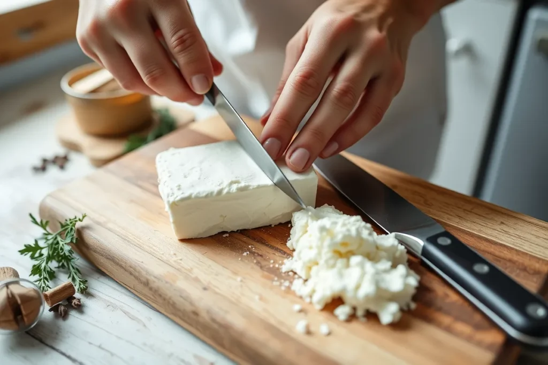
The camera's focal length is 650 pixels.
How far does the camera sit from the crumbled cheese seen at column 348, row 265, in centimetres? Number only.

37.4

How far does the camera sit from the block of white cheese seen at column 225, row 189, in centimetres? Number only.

41.5

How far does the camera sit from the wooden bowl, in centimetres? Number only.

54.6

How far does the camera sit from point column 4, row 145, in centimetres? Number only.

57.6

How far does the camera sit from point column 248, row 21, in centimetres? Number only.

53.5

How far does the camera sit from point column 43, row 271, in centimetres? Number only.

41.0

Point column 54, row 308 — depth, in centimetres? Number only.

39.4

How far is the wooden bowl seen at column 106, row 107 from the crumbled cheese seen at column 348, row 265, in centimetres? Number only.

27.4

